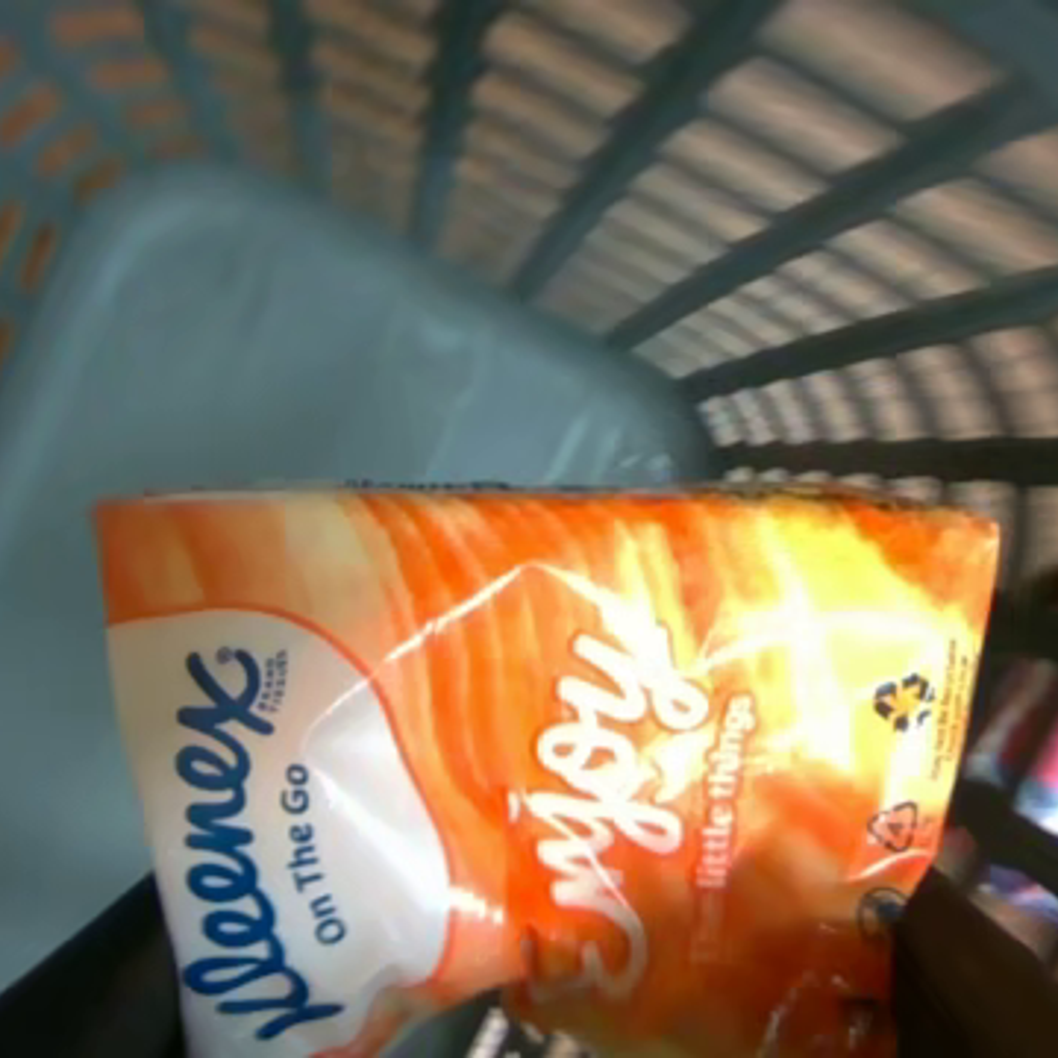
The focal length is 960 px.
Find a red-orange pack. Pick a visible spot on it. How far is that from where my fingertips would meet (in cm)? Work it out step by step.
Where the fingertips would meet: pixel (513, 869), depth ≈ 9.5 cm
Red-orange pack: pixel (542, 733), depth ≈ 6.5 cm
Forward = object depth - fingertip depth = 6.5 - 9.5 = -3.0 cm
Right of the fingertips ≈ 0.2 cm
Down from the fingertips ≈ -2.0 cm
Straight-line distance = √(forward² + right² + down²) = √((-3.0)² + 0.2² + (-2.0)²) = 3.6 cm
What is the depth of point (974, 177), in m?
0.134
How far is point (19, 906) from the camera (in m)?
0.334
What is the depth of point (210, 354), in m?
0.316
